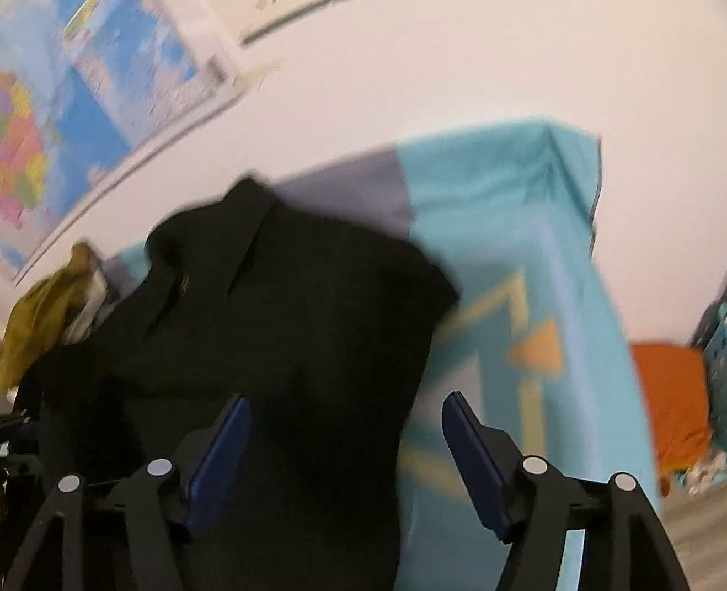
<question>Find a turquoise sheet. Give the pixel, then the depth in cm.</question>
<answer>(519, 244), 20.8 centimeters</answer>
<question>Please tell me the depth of the spot at pixel (474, 344) as seen from the camera. In cm, please. Digits only.</question>
<answer>17.7</answer>
<question>What depth does the camera see the spot at pixel (229, 98) at? In cm, please. Digits only.</question>
<answer>26.1</answer>
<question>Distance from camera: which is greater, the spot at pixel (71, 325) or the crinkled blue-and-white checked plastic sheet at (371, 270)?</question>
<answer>not in the image</answer>
